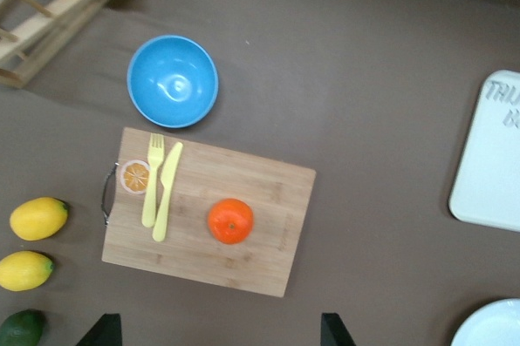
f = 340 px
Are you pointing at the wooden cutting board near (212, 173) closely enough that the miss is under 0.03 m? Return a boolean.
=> false
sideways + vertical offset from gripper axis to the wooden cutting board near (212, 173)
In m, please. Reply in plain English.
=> Aligning the claw with the wooden cutting board near (212, 173) in the tool frame takes 0.043 m left and 0.058 m up.
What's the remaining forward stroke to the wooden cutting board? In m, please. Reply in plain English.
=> Measured along the approach axis, the fingertips are short of the wooden cutting board by 0.413 m.
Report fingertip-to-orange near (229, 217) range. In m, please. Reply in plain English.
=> The straight-line distance between the gripper tips and the orange near (229, 217) is 0.364 m.
